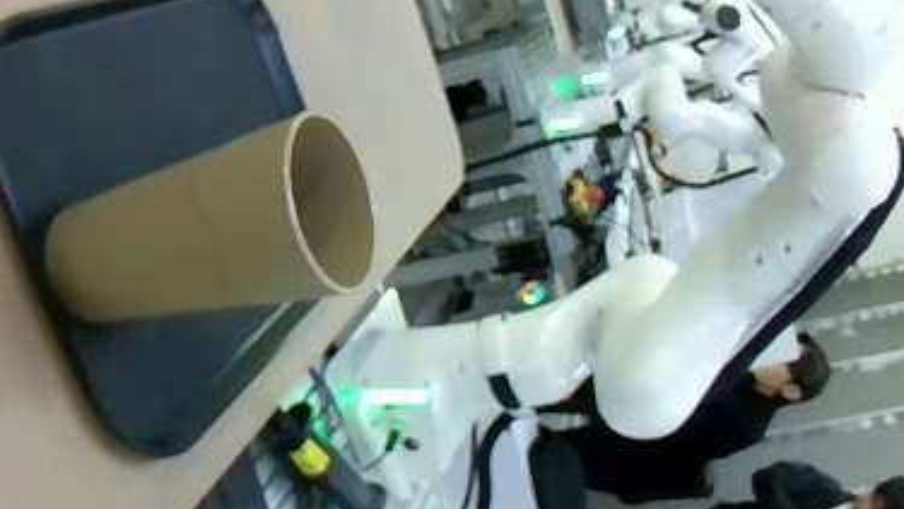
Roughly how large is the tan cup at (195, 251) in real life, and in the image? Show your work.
Real size ~ 16.2 cm
Opposite edges: (65, 303), (366, 185)
Size in pixels = sqrt((366 - 65)**2 + (303 - 185)**2) = 323 px
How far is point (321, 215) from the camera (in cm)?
41.7
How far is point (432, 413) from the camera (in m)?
1.131
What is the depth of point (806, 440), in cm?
380.9
